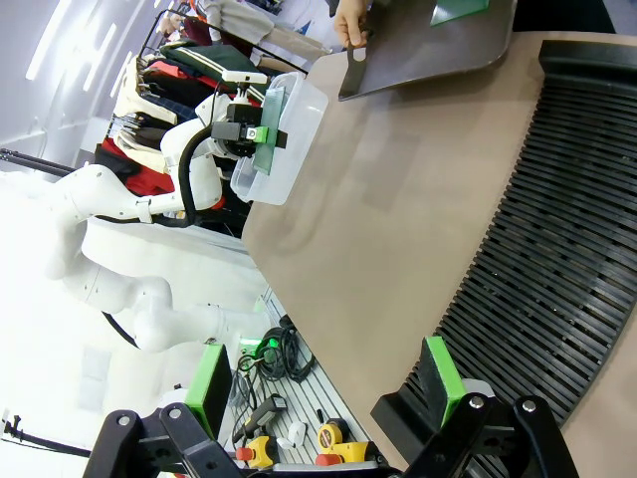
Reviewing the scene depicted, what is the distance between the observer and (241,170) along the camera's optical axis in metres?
0.921

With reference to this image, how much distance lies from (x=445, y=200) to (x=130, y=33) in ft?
21.112

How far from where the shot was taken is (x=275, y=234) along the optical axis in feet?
2.843

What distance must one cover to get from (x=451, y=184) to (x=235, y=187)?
1.982ft

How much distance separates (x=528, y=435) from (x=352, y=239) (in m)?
0.527

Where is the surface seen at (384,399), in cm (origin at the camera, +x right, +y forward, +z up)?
(7.6, 38.2, -17.6)

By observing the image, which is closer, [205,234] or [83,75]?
[205,234]

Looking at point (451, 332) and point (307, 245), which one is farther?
point (307, 245)

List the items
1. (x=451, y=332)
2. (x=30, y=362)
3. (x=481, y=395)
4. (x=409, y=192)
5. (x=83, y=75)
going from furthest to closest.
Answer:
(x=83, y=75) > (x=30, y=362) > (x=409, y=192) > (x=451, y=332) > (x=481, y=395)

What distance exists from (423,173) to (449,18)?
0.262 metres

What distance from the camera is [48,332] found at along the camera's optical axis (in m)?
1.678

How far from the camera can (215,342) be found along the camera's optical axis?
969 millimetres

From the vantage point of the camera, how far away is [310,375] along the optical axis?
2.704 ft

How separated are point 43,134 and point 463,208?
14.256 ft

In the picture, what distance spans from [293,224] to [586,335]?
643 mm

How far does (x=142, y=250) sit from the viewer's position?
184.6cm

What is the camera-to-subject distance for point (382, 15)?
0.654 metres

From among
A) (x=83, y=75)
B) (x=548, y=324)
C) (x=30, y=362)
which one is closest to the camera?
(x=548, y=324)

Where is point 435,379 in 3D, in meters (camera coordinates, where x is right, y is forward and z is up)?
(0.038, 0.109, -0.044)

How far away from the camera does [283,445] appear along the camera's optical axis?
2.509 feet

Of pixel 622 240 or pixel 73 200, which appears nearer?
pixel 622 240

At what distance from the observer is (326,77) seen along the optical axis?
2.882ft

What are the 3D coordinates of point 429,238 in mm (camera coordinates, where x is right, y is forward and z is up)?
(145, 455, 10)
